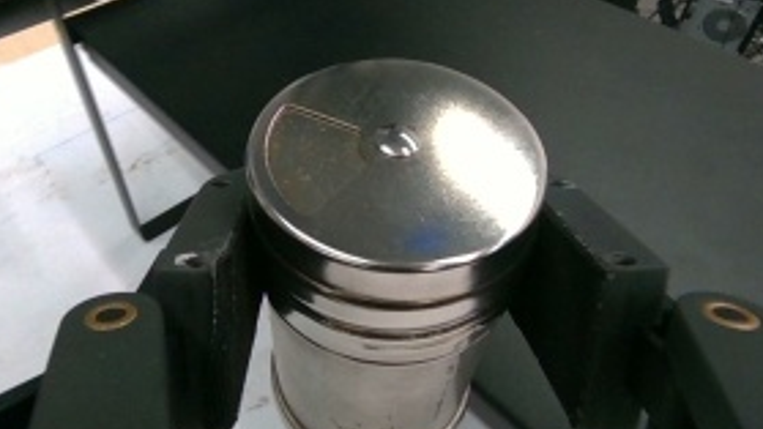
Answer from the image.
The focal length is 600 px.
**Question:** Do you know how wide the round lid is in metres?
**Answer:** 0.037

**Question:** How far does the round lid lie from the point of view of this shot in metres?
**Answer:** 0.075

